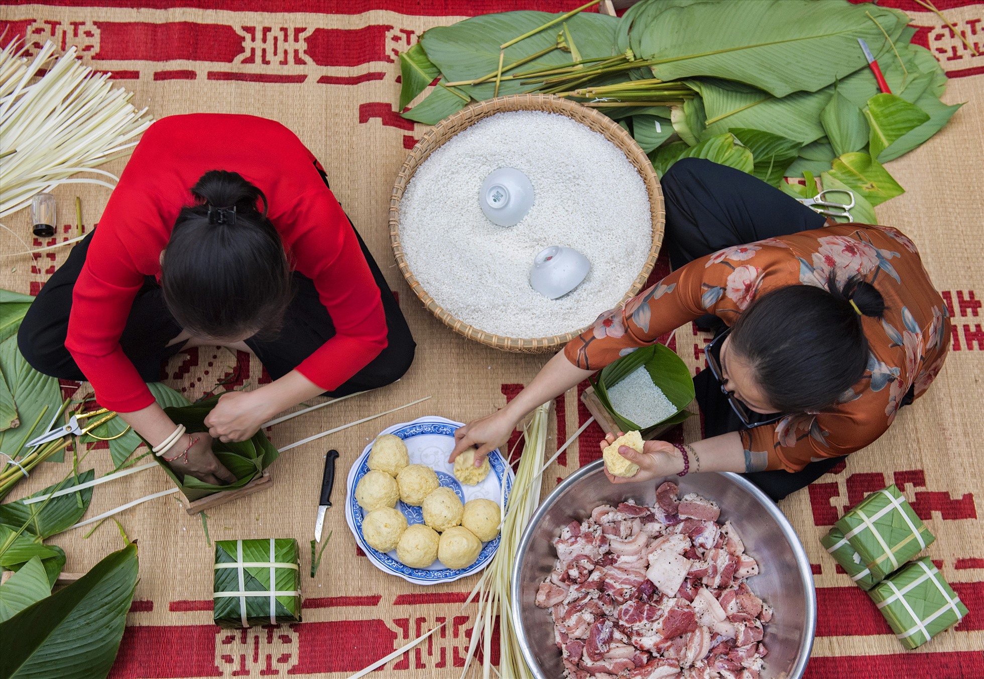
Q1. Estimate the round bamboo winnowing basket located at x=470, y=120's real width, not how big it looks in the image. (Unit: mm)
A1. Something like 468 mm.

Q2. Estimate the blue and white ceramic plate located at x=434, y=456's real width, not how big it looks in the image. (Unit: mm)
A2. Something like 278 mm.

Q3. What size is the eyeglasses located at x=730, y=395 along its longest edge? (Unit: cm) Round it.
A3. It's about 15 cm long.

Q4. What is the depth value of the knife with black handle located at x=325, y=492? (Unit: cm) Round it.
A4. About 142 cm from the camera.

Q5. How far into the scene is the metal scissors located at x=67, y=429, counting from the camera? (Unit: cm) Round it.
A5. Roughly 142 cm.

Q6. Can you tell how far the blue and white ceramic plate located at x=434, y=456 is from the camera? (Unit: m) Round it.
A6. I'd estimate 1.43 m.

